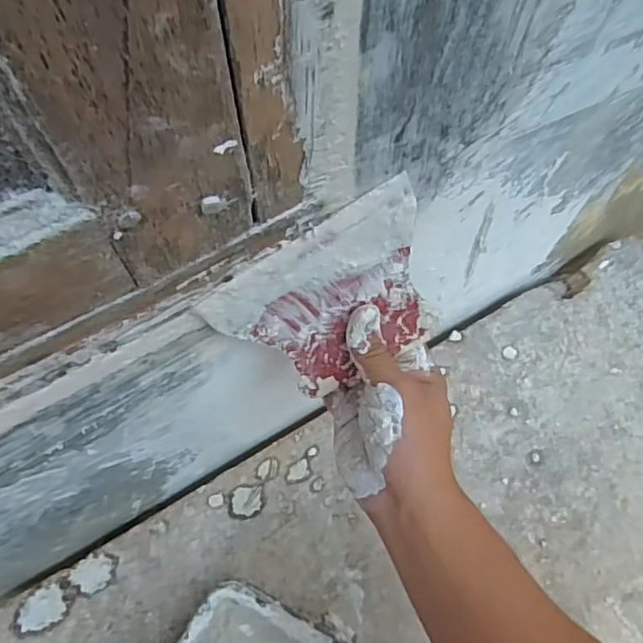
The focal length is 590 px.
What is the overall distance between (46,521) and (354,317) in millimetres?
254

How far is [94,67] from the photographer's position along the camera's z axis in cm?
15.8

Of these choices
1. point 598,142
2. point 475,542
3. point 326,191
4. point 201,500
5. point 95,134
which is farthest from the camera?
point 201,500

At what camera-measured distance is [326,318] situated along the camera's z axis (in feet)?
1.086

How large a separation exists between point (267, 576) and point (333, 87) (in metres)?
0.386

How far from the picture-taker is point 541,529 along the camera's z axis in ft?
1.607

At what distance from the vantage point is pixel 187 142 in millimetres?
199

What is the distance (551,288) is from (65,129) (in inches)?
19.90

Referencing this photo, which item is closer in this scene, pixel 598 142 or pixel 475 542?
pixel 475 542

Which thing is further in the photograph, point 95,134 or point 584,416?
point 584,416

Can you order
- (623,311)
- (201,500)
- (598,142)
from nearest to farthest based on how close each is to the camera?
(598,142)
(201,500)
(623,311)

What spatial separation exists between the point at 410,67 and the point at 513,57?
0.195ft

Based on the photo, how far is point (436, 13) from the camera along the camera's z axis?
20.8cm

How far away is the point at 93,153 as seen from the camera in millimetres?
182

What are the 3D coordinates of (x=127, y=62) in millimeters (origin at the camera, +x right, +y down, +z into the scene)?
(-53, -72, 162)

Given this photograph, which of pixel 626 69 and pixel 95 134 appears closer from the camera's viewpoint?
pixel 95 134

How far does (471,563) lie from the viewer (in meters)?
0.296

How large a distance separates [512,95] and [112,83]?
0.643 feet

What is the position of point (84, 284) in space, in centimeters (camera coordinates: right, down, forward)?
(-9.2, -1.5, 23.3)

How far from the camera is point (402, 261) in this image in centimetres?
32.3

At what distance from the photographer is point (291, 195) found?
26.1 cm

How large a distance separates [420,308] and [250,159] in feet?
0.501

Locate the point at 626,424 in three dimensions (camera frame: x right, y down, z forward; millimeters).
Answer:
(276, 93, 525)
